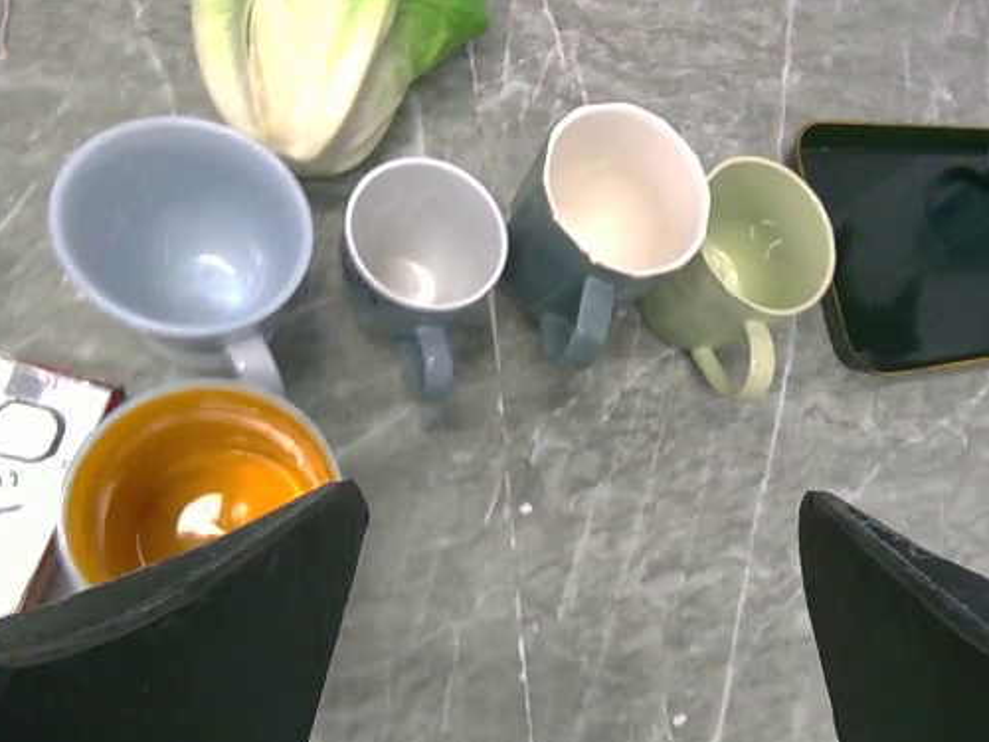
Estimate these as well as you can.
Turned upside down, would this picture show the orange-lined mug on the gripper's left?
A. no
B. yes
A. no
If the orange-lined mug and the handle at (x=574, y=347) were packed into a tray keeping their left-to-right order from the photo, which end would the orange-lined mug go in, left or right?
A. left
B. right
A. left
